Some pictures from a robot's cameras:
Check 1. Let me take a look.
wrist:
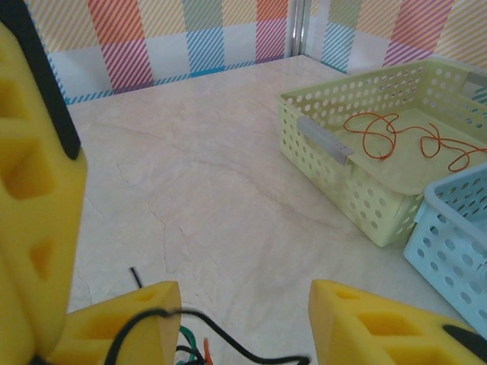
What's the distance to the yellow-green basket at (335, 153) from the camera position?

~28.1 cm

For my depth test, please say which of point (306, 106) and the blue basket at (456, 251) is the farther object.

point (306, 106)

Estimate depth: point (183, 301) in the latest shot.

~25.3 cm

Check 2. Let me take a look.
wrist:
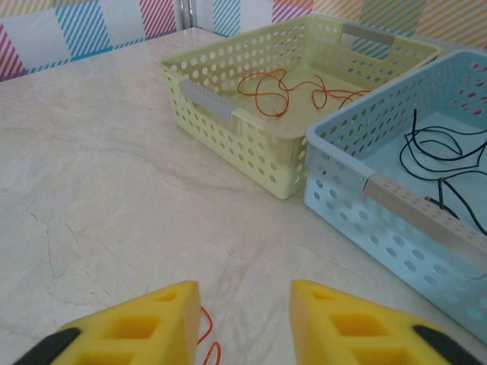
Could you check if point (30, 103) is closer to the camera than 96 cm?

yep

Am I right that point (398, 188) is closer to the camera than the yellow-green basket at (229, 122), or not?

yep

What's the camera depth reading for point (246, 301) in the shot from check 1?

~25.2 cm

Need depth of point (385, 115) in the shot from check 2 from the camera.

~30.9 cm

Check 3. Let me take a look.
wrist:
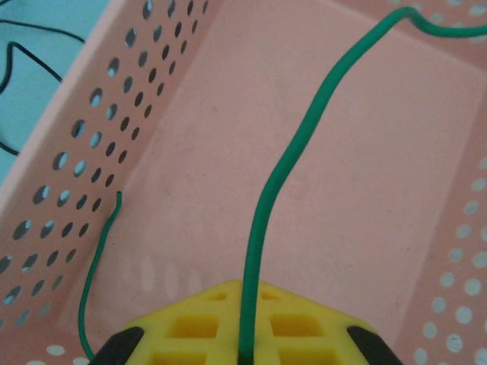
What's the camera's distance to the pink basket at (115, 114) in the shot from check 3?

~14.1 cm

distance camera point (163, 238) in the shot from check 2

~26.1 cm

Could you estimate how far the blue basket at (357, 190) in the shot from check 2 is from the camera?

~21.4 cm

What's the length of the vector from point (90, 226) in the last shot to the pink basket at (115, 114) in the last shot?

~6.6 cm

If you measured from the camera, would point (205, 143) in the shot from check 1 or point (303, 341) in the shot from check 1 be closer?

point (303, 341) in the shot from check 1

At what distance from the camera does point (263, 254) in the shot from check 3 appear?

~18.3 cm

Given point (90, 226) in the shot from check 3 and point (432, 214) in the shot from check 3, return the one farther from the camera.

point (432, 214) in the shot from check 3

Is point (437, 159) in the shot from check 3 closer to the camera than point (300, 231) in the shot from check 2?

yep

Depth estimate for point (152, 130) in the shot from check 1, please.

~46.5 cm

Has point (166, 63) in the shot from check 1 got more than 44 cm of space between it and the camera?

yep

